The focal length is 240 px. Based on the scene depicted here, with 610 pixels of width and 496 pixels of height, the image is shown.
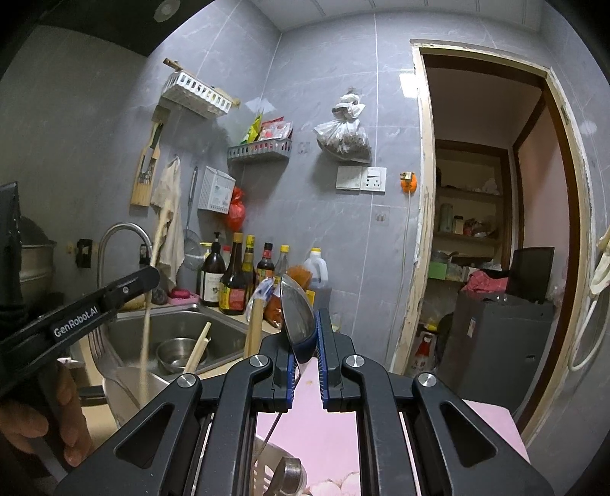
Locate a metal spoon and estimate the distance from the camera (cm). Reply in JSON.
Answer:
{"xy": [297, 313], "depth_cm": 10.1}

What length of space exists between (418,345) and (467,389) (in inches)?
27.87

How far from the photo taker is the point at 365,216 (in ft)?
2.412

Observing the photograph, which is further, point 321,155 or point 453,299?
point 453,299

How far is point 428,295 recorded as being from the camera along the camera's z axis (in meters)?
1.723

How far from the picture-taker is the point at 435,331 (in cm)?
149.6

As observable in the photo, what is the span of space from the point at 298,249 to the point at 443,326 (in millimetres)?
1293

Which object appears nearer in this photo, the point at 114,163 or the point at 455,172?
the point at 114,163

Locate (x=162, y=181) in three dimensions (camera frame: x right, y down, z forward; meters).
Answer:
(-0.457, -0.238, 0.640)

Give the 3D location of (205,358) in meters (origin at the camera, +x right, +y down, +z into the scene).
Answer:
(-0.279, 0.299, 0.586)

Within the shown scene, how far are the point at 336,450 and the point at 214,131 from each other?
3.361 ft

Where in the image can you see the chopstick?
(147, 328)

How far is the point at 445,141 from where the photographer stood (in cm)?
159.3

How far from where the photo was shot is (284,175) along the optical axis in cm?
88.4

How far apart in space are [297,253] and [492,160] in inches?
78.47

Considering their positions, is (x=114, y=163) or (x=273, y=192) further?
(x=273, y=192)

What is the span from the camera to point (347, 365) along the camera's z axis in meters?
0.076

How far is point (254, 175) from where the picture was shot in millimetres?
955

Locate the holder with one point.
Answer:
(263,469)

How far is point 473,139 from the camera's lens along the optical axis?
1.452 metres
